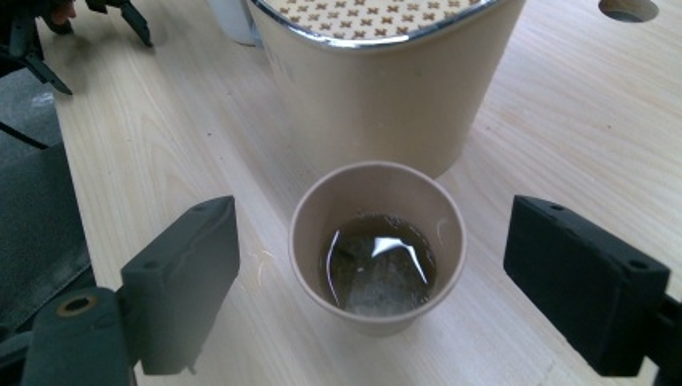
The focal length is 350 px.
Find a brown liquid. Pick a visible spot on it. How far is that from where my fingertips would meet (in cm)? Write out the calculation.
Where the fingertips would meet: at (367, 219), depth ≈ 11.2 cm
Brown liquid: at (377, 264), depth ≈ 17.8 cm
Forward = object depth − fingertip depth = 17.8 − 11.2 = 6.6 cm
Right of the fingertips ≈ 1.0 cm
Down from the fingertips ≈ 2.8 cm
Distance = √(forward² + right² + down²) = √(6.6² + 1.0² + 2.8²) = 7.2 cm
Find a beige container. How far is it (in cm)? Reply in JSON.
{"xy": [382, 81], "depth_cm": 15.5}
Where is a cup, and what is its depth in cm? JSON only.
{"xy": [372, 187], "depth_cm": 17.5}
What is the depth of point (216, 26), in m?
0.39
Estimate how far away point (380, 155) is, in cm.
21.4
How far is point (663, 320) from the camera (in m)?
0.06
